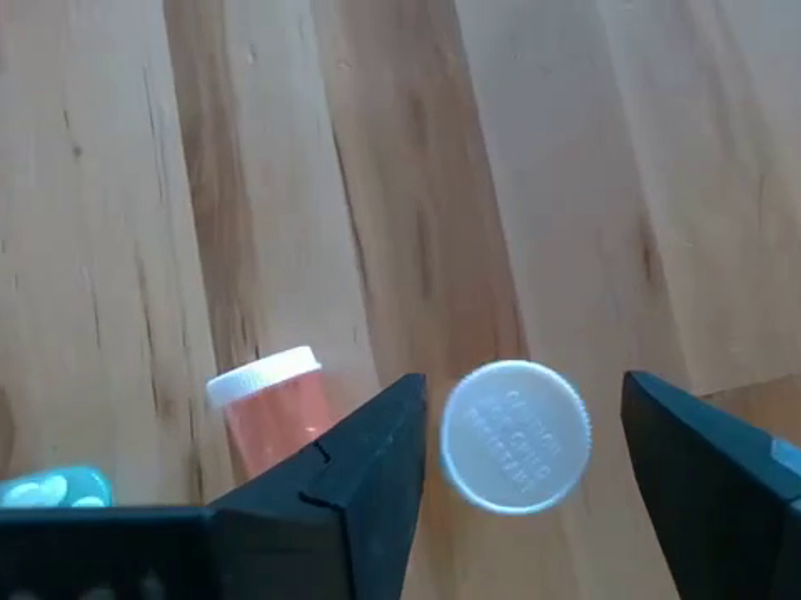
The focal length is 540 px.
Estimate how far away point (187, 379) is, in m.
0.151
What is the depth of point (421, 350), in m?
0.155
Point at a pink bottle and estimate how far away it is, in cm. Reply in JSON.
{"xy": [269, 399], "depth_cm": 14.3}
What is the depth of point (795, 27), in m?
0.171
